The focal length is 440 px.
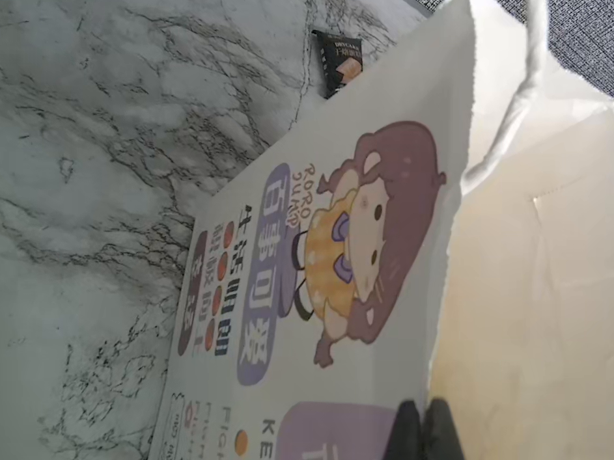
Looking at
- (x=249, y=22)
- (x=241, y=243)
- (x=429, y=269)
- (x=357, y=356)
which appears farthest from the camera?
(x=249, y=22)

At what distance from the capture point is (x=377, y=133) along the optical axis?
12.2 centimetres

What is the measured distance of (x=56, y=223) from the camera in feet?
1.020

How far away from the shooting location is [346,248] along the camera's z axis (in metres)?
0.125

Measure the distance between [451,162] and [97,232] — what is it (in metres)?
0.280

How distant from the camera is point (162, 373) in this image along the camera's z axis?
1.048ft

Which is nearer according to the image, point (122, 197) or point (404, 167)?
point (404, 167)

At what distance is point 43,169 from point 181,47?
0.431 feet

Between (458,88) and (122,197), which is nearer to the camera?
(458,88)

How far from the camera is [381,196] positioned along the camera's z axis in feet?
0.372

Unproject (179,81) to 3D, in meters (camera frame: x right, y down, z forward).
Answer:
(-0.096, -0.111, 0.366)

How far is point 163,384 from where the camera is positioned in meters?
0.318

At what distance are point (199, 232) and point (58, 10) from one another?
0.175 m

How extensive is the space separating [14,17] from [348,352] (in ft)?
1.076

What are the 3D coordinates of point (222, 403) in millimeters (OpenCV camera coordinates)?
(-30, 63, 196)

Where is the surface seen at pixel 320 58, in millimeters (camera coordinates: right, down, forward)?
(15, -164, 439)

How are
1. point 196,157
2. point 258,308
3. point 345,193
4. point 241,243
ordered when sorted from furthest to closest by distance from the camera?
1. point 196,157
2. point 241,243
3. point 258,308
4. point 345,193

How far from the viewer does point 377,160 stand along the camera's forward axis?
11.9 centimetres

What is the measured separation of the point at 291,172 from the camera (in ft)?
0.582

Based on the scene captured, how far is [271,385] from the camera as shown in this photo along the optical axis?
0.155m

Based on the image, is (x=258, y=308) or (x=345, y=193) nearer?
(x=345, y=193)

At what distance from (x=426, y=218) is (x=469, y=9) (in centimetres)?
5.3

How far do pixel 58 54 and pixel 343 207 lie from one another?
0.284 m
